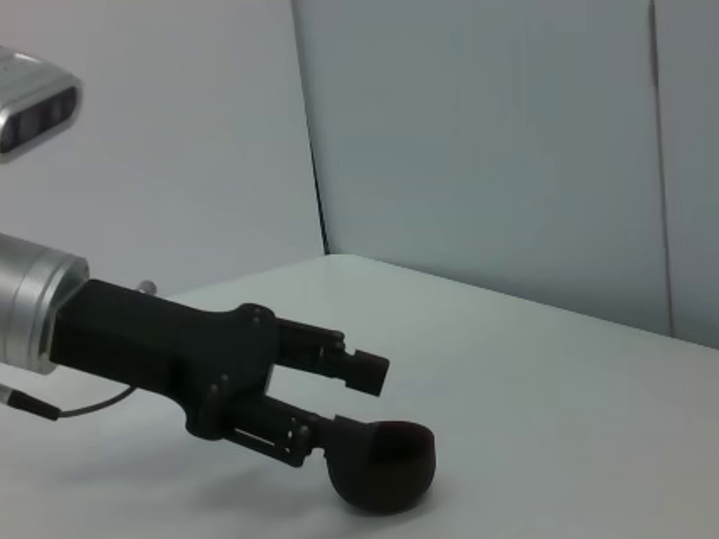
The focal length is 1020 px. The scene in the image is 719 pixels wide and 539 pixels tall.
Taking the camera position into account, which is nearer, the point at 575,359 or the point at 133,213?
the point at 575,359

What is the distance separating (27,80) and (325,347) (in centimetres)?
17.6

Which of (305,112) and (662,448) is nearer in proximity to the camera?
(662,448)

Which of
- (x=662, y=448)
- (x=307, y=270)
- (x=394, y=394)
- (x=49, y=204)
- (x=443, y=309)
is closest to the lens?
(x=662, y=448)

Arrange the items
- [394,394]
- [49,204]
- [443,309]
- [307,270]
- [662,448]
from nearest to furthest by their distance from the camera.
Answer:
1. [662,448]
2. [394,394]
3. [443,309]
4. [49,204]
5. [307,270]

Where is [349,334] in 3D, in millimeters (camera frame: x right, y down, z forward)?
(-7, 46, 727)

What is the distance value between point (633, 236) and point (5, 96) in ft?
1.365

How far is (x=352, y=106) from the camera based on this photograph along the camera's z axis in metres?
0.898

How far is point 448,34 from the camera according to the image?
768mm

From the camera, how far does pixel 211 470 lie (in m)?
0.533

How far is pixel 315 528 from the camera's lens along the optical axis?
458 mm

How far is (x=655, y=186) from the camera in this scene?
644 mm

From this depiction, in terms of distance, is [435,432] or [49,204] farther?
[49,204]

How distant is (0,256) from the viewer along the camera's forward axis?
1.444 feet

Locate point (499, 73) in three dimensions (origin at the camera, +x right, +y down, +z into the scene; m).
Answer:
(0.100, -0.141, 0.734)

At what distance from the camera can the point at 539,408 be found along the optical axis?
0.557 meters

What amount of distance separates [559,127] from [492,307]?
0.139 meters

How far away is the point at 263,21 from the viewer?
91.4cm

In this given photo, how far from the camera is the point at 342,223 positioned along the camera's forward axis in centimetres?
96.0

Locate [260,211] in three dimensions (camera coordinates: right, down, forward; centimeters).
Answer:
(-9.2, -5.4, 93.9)

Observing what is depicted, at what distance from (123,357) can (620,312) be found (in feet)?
1.246

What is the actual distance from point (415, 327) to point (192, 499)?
0.855 feet

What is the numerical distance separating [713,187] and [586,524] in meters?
0.261
